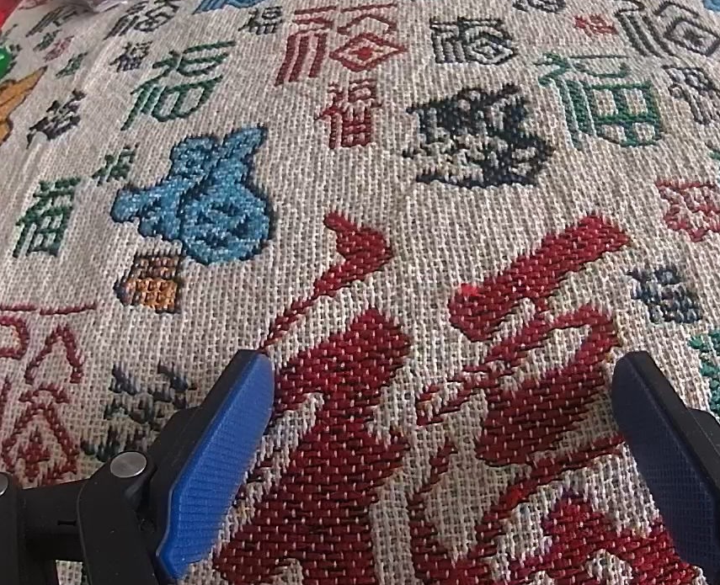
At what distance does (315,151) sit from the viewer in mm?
165

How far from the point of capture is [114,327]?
5.45 inches

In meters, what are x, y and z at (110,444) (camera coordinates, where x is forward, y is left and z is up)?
(0.120, 0.065, -0.041)

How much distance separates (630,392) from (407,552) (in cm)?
5.8

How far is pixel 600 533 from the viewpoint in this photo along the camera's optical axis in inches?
3.77

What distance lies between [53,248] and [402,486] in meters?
0.138

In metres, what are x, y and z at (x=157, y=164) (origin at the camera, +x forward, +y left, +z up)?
(0.171, 0.073, 0.043)

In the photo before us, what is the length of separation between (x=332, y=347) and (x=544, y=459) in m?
0.057

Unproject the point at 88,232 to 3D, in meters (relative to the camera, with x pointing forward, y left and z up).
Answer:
(0.160, 0.093, 0.017)

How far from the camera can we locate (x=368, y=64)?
18.4cm

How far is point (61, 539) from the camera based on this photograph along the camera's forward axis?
6.6cm

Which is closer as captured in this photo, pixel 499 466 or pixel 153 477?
pixel 153 477

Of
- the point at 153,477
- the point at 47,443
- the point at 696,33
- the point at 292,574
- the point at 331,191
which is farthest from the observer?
the point at 696,33

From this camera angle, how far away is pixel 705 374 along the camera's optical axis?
10.8 cm

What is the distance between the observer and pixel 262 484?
0.370ft

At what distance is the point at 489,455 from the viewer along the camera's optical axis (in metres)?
0.110

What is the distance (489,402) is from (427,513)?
1.17 inches

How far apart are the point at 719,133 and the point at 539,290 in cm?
9.9

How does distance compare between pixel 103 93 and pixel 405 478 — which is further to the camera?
pixel 103 93

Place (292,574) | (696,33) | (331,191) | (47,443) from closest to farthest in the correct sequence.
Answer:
(292,574), (47,443), (331,191), (696,33)

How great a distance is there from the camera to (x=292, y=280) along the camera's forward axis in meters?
0.139

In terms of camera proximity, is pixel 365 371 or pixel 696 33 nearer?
pixel 365 371

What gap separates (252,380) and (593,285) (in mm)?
87
